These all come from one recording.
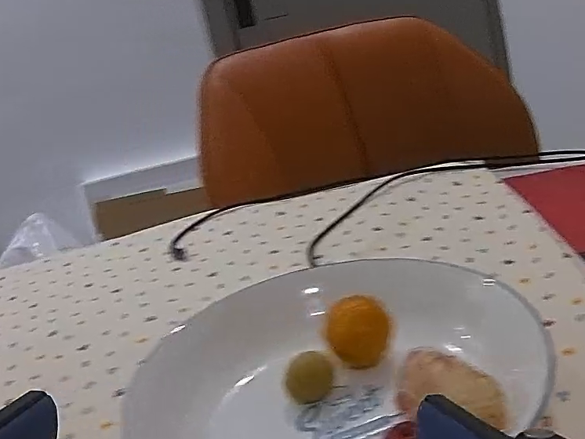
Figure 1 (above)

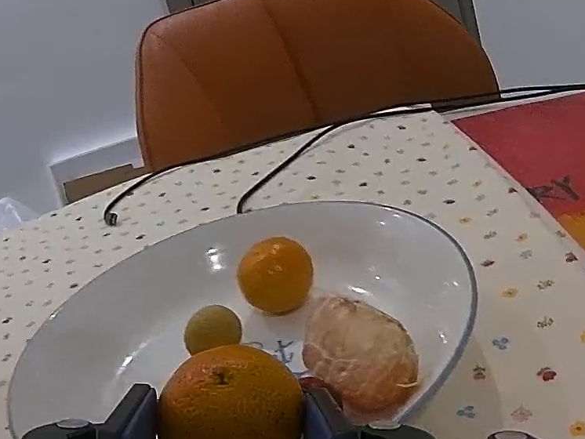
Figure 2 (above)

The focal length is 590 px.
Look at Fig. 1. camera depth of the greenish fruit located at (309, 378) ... 29.1 centimeters.
